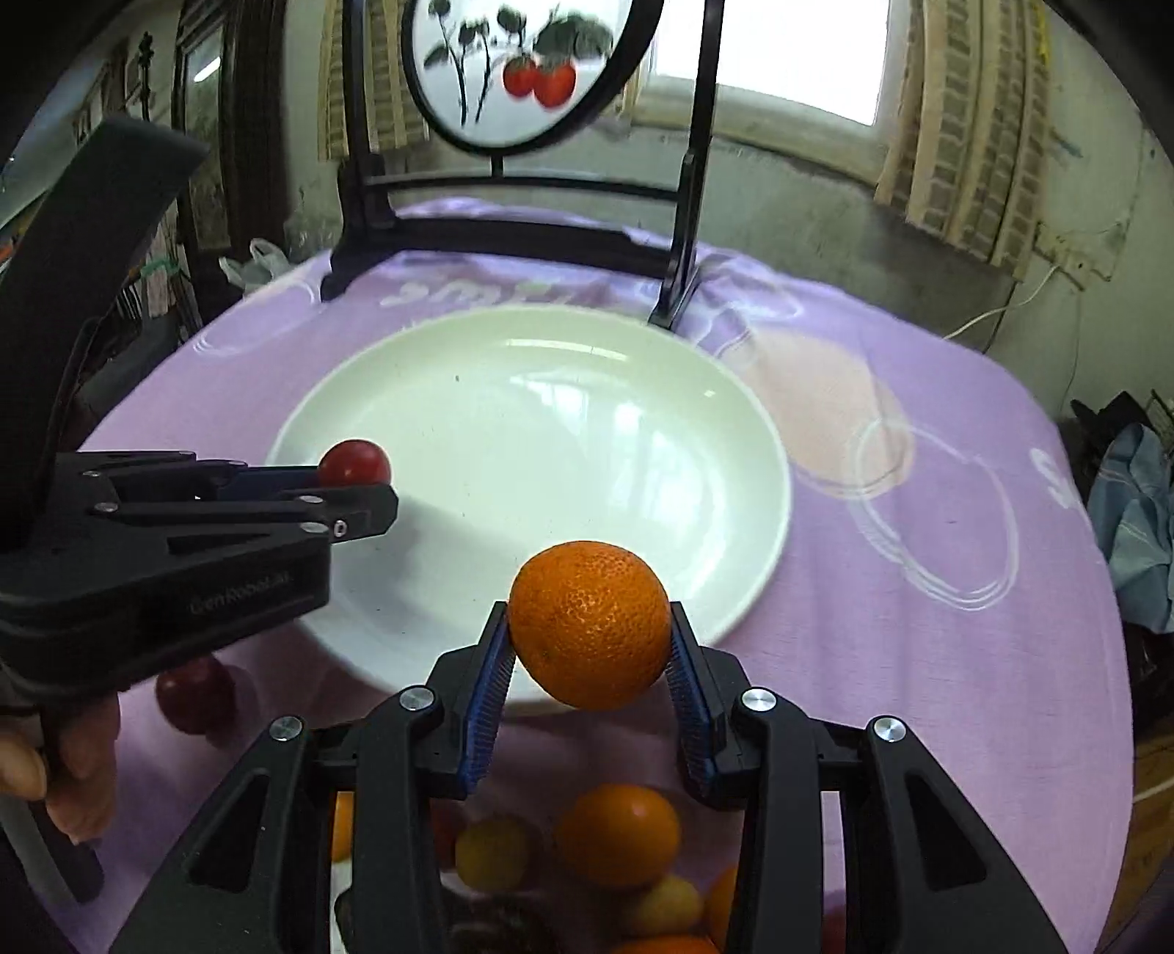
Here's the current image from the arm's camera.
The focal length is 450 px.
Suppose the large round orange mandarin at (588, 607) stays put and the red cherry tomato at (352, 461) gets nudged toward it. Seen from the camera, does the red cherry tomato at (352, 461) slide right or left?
right
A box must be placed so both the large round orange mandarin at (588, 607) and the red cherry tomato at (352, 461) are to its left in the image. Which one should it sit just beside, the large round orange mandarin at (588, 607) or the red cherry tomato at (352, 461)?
the large round orange mandarin
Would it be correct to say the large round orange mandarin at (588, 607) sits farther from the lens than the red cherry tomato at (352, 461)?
no
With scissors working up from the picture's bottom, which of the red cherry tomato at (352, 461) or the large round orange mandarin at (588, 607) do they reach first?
the large round orange mandarin
